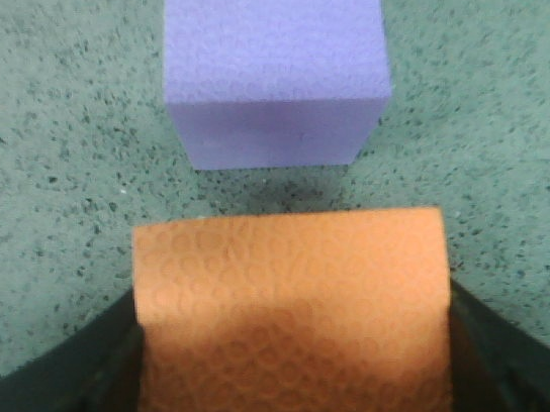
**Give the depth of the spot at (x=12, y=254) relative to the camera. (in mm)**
175 mm.

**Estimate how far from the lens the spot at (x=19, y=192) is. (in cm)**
18.0 cm.

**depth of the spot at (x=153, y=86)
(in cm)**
19.1 cm.

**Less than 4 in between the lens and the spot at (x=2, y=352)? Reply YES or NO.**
NO.

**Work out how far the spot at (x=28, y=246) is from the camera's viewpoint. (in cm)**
17.5 cm.

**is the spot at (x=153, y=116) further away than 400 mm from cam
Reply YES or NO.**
NO.

